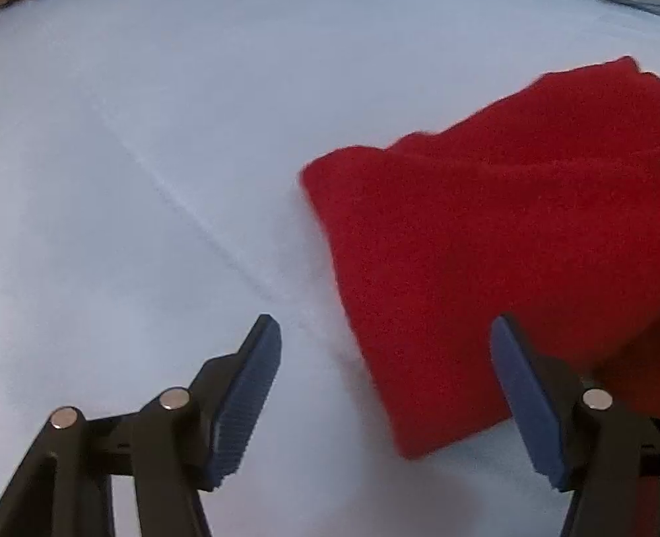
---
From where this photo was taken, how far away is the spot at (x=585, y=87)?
The spot at (x=585, y=87) sits about 212 mm away.
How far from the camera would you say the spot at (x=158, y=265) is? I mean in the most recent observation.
It's roughly 170 mm from the lens.
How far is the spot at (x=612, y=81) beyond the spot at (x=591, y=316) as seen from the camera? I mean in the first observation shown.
87 mm behind.
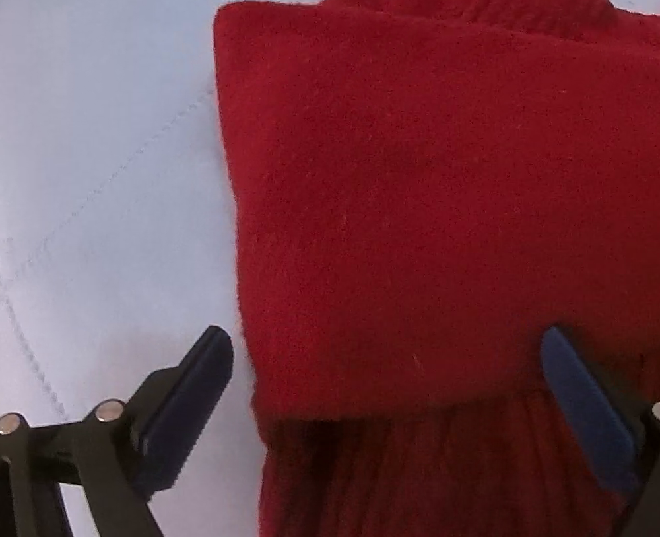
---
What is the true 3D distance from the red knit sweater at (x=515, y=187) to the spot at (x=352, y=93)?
About 57 mm, straight-line.
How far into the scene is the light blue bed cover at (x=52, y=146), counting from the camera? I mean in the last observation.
About 161 mm.
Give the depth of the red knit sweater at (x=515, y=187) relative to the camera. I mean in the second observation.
Its depth is about 106 mm.
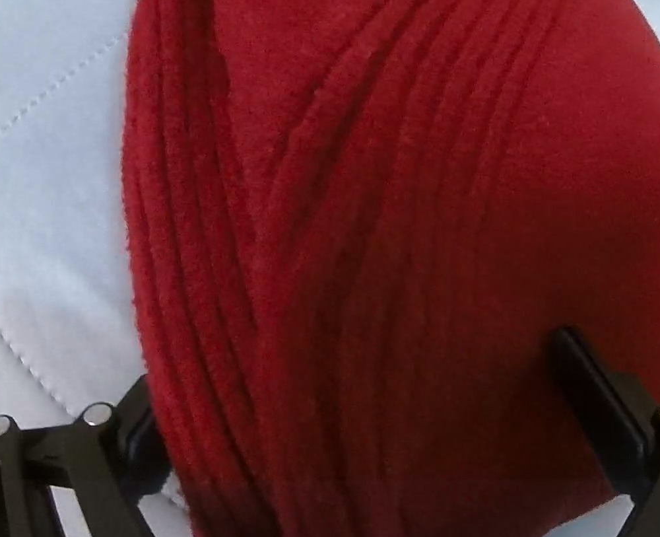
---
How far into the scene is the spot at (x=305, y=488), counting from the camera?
Depth: 73 mm.
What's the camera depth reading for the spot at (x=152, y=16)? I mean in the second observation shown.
It's roughly 187 mm from the lens.
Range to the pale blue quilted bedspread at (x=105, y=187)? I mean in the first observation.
Looks like 192 mm.
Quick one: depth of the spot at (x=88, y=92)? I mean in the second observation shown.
Depth: 171 mm.
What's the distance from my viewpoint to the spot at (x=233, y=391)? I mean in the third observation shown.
76 mm or so.
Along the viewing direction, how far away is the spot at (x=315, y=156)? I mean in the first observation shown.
201 mm from the camera.
